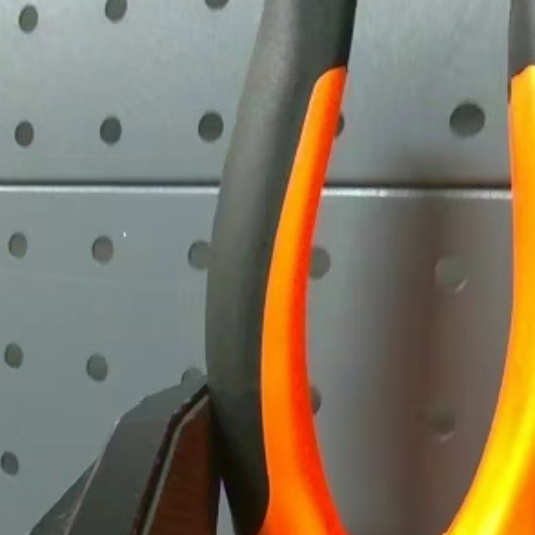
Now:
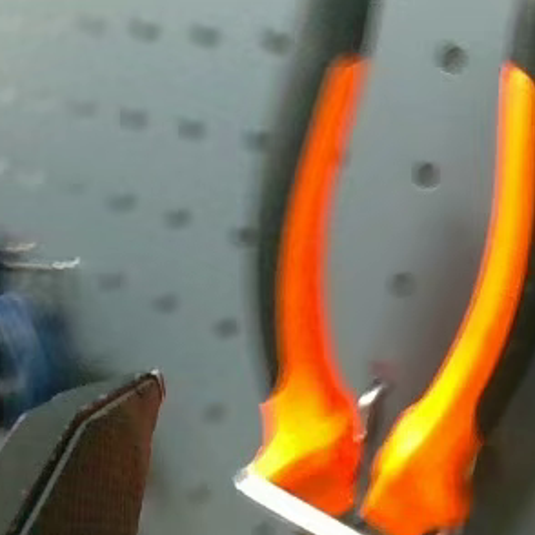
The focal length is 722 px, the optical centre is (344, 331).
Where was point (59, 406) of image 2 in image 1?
on the gripper
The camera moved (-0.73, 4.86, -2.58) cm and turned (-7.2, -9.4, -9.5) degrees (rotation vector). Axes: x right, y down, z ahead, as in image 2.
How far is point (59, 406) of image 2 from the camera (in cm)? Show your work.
In image 1: it moves with the camera, so can't triangulate
Depth by eye: about 8.2 cm
